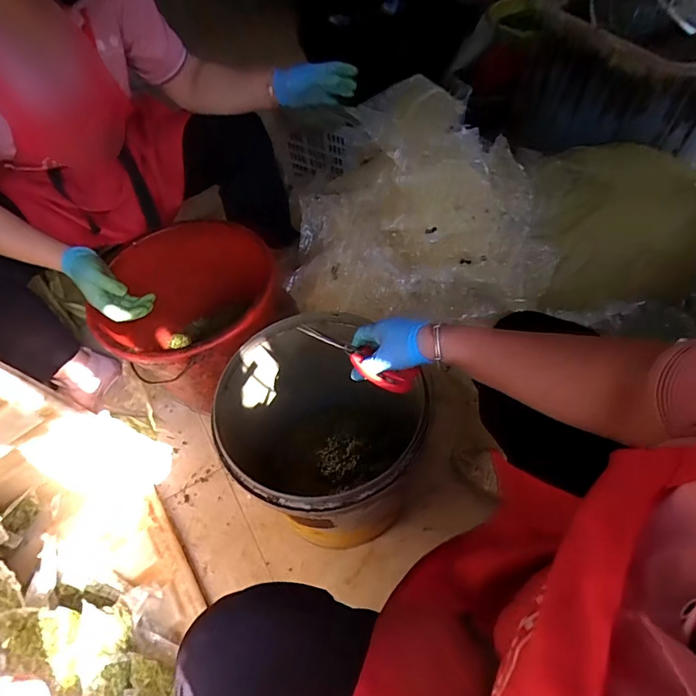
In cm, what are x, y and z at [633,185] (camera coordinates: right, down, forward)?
(63.3, -35.9, 100.1)

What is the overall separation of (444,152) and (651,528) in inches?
30.58

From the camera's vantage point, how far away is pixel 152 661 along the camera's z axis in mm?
689

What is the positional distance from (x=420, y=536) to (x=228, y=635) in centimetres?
58.5

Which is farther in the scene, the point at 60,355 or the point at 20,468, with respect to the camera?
the point at 60,355

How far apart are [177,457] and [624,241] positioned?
3.577ft

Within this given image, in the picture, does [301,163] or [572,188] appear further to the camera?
[301,163]

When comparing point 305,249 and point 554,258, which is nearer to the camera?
point 554,258

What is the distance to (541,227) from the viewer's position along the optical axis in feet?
3.108

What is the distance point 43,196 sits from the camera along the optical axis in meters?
0.924

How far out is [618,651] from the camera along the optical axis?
0.209 meters

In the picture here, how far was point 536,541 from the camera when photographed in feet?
1.663

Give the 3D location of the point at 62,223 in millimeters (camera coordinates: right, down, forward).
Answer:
(-606, -264, 958)

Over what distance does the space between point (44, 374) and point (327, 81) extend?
33.46 inches

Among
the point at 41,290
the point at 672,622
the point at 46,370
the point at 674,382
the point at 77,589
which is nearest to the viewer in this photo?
the point at 672,622

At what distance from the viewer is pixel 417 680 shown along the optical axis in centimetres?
39.3

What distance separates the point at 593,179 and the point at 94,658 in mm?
1294

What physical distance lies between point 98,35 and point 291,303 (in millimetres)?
636

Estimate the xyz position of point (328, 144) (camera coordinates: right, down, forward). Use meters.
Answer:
(-0.062, -0.629, 1.396)

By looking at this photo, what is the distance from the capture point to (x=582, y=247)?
952 mm

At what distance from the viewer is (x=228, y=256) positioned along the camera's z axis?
3.289 ft

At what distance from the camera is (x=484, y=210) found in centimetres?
83.7

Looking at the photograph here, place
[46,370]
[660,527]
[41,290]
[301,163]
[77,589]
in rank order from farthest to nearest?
1. [301,163]
2. [41,290]
3. [46,370]
4. [77,589]
5. [660,527]
